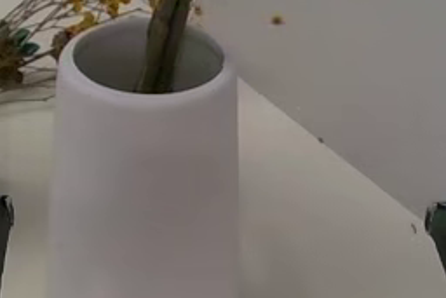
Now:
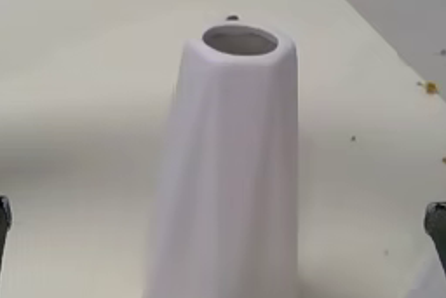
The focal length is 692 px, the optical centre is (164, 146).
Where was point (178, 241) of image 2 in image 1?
out of view
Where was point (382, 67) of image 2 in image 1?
out of view
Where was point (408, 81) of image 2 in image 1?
out of view
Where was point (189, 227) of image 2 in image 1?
out of view
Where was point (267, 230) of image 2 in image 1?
out of view
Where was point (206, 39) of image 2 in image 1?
out of view
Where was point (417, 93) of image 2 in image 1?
out of view
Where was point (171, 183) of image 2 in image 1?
out of view
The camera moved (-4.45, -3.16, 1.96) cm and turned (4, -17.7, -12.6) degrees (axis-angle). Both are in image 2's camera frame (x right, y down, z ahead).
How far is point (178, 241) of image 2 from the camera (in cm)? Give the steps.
In image 1: out of view, so can't triangulate
Depth ≈ 29.8 cm
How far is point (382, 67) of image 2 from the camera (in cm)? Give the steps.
In image 1: out of view, so can't triangulate
Depth ≈ 57.8 cm
